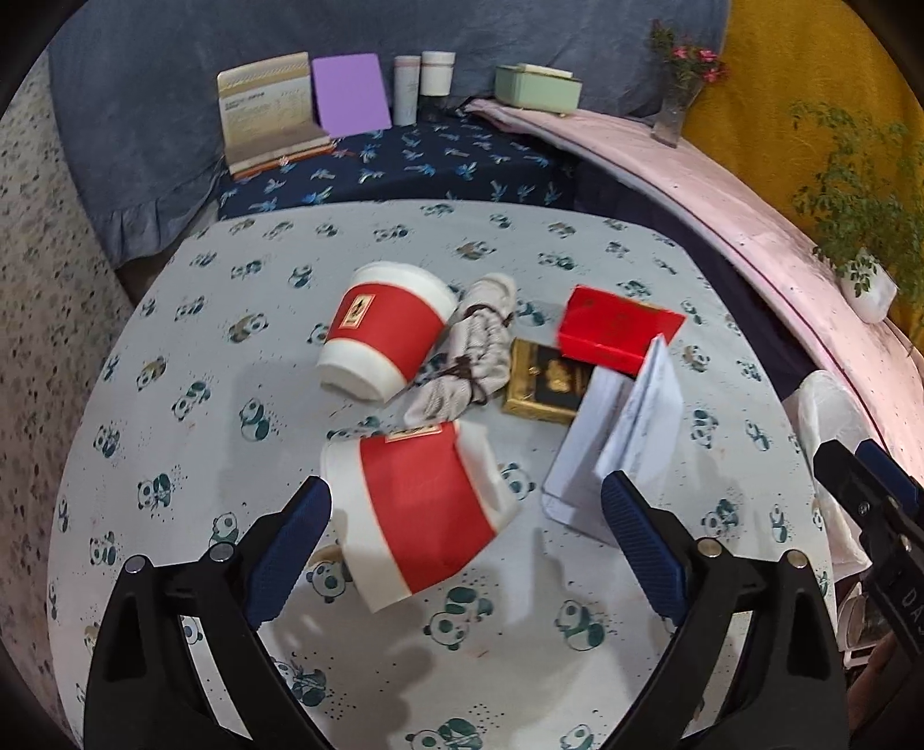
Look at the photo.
Which is closest to the camera between the red carton and the tabletop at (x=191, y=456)? Tell me briefly.
Should be the tabletop.
The white booklet or the gold box: which one is nearer the camera? Tell me briefly.
The white booklet is closest.
How broad is the gold box? Tell me briefly.
5.0 cm
Quick check: how far is the white booklet at (x=627, y=433) from the tabletop? Tell me briefly.
approx 26.1 cm
